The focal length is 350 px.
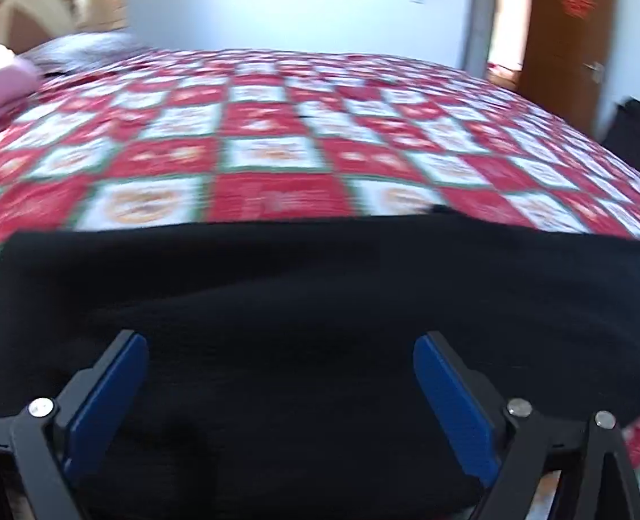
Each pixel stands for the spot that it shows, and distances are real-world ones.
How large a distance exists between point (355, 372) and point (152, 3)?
8.148 ft

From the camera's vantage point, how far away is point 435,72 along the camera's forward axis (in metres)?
1.175

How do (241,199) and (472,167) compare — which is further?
(472,167)

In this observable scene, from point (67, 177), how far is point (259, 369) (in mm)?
238

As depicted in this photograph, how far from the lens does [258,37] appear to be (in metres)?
1.926

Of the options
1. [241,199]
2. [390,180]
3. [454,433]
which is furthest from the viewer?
[390,180]

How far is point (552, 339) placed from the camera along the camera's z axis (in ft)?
0.520

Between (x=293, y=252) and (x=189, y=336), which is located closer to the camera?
(x=189, y=336)

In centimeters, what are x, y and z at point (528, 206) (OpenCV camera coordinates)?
(21.9, -5.1, 31.3)

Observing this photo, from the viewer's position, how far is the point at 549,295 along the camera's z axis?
0.182 meters

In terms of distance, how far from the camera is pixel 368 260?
0.577 feet

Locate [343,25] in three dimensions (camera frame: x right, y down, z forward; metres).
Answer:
(0.206, -1.572, 1.978)

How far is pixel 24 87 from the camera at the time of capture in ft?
1.401

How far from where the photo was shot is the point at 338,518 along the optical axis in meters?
0.094

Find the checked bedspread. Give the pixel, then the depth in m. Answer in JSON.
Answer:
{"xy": [266, 146], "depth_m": 0.317}

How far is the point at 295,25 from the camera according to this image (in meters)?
1.925

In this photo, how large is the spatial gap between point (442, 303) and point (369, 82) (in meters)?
0.691

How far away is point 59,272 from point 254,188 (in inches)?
5.96
